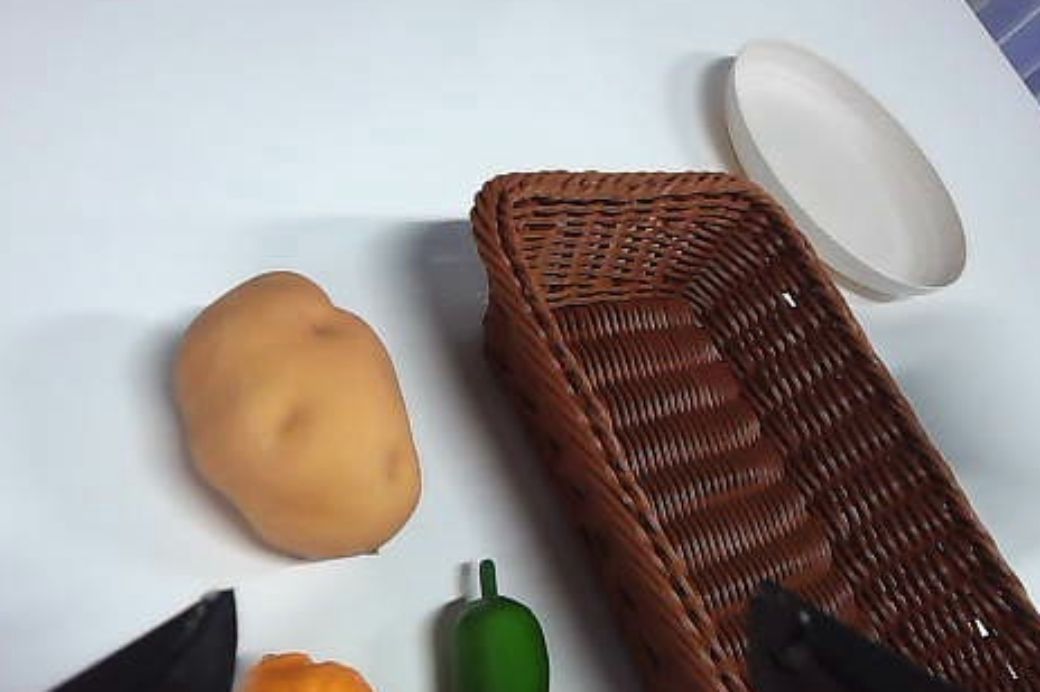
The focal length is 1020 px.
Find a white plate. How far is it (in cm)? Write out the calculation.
Position in the image: (814, 135)
Endpoints: (738, 55), (944, 285)
Span in pixels = sqrt((944 - 738)**2 + (285 - 55)**2) = 309 px
Physical span ~ 19.8 cm
Depth = focal length * physical span / span in pixels = 1020 * 19.8 / 309 = 65.4 cm
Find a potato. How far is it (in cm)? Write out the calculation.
Position in the image: (285, 381)
Endpoints: (258, 276), (328, 556)
Span in pixels = sqrt((328 - 258)**2 + (556 - 276)**2) = 289 px
Physical span ~ 9.0 cm
Depth = focal length * physical span / span in pixels = 1020 * 9.0 / 289 = 31.8 cm
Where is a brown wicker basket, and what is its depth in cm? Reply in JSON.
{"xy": [729, 437], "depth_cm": 45.8}
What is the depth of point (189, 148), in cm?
40.1
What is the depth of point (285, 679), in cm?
26.2
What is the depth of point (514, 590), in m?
0.370
